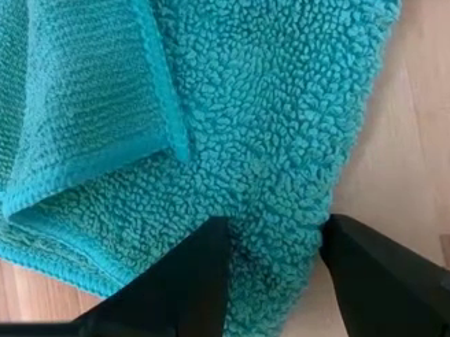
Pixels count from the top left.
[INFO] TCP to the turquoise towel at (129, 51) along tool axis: 0.6 inches
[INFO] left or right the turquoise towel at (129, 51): left
